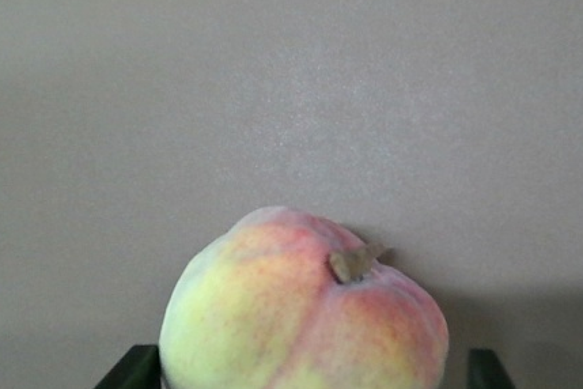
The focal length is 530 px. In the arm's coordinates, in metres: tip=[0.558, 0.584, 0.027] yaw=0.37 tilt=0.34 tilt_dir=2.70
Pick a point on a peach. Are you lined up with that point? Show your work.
Peach: at (303, 346)
Spot straight below the gripper: (319, 360)
Offset right in the picture ≈ 0.008 m (measured parallel to the ground, though from here the point appears left of the landing spot)
Offset up in the picture ≈ 0.013 m
Picture right, in the arm's axes = (cos(yaw), sin(yaw)) = (cos(0.37), sin(0.37)) = (0.932, 0.362)
Picture up, in the arm's axes = (-sin(yaw), cos(yaw)) = (-0.362, 0.932)
Move = offset right * picture right + offset up * picture up = 0.008 * (0.932, 0.362) + 0.013 * (-0.362, 0.932) = (0.003, 0.015) m
Goal = tip + move = (0.558, 0.584) + (0.003, 0.015) = (0.561, 0.599) m
Distance to move = sqrt(0.003^2 + 0.015^2) = 0.015 m
Lined up (within 0.02 m)? 0.015 < 0.02, so yes
